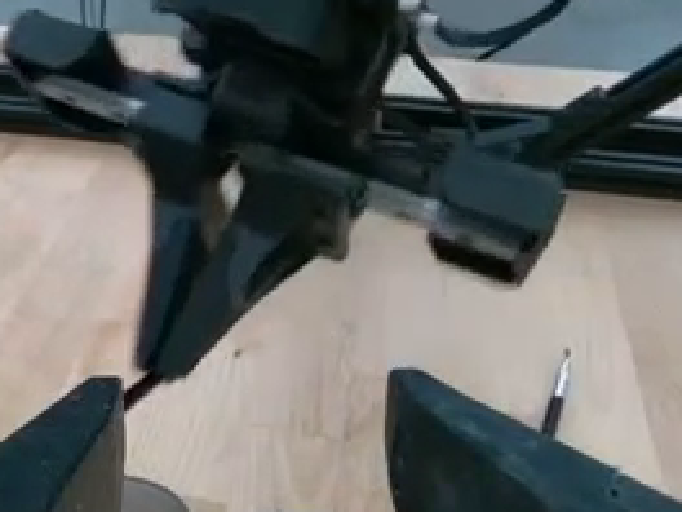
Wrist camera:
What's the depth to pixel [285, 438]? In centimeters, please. 39.8 cm
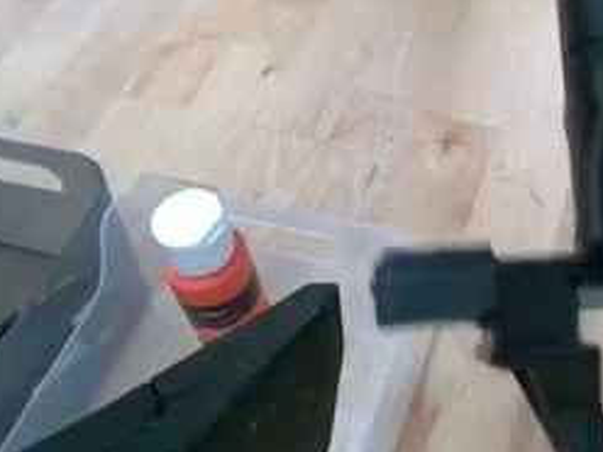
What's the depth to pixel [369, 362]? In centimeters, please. 37.2 cm
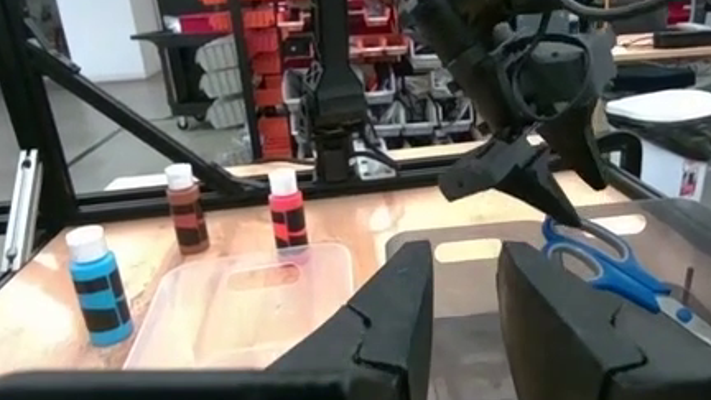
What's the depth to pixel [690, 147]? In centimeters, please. 221.5 cm
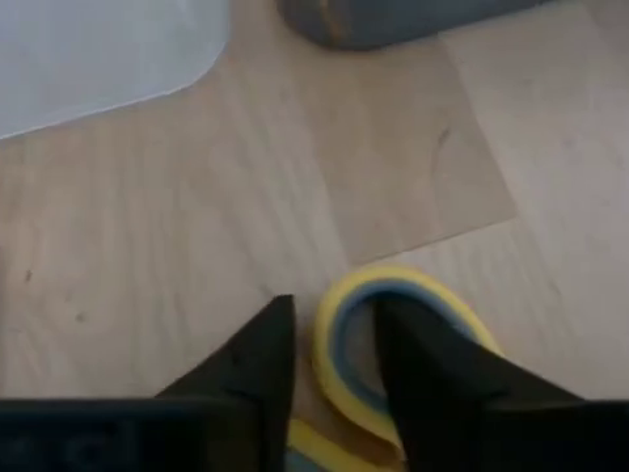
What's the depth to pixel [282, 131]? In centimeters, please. 8.1 cm
